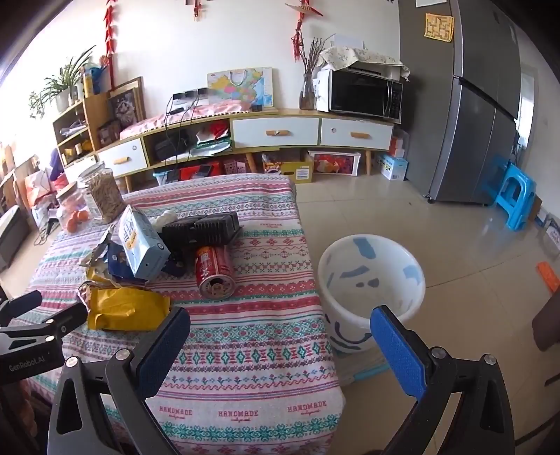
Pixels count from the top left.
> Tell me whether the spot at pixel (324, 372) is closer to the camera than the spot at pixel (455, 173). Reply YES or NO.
YES
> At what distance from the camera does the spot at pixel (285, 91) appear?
Roughly 1098 mm
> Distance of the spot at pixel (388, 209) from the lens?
Roughly 1006 mm
